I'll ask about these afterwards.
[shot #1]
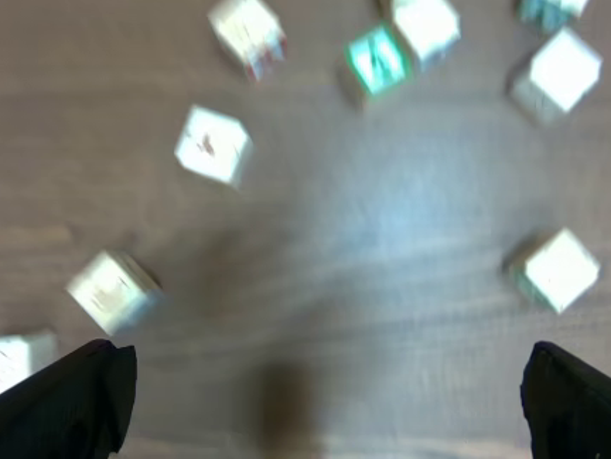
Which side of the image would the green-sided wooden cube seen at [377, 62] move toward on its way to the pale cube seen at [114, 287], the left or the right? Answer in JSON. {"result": "left"}
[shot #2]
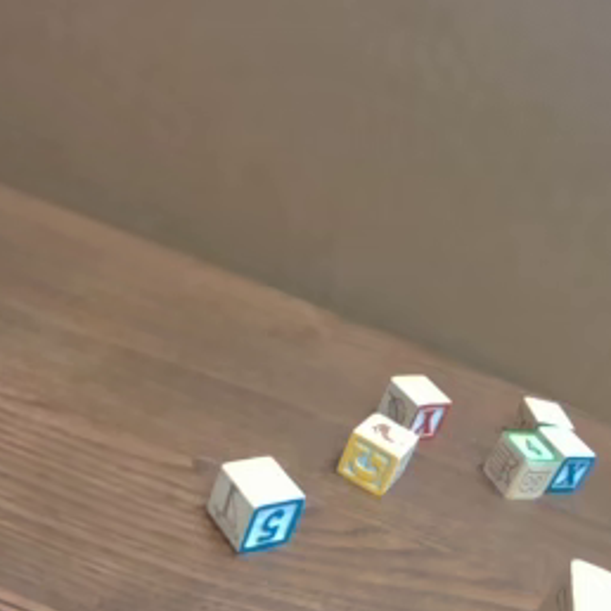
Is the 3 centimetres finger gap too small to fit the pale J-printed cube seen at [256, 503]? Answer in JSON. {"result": true}
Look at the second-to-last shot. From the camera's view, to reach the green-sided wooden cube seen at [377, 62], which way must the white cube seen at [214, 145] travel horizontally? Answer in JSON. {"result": "right"}
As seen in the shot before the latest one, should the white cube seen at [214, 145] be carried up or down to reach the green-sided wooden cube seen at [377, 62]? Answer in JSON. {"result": "up"}
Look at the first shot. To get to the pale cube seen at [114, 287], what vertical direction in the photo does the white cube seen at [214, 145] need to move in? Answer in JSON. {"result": "down"}
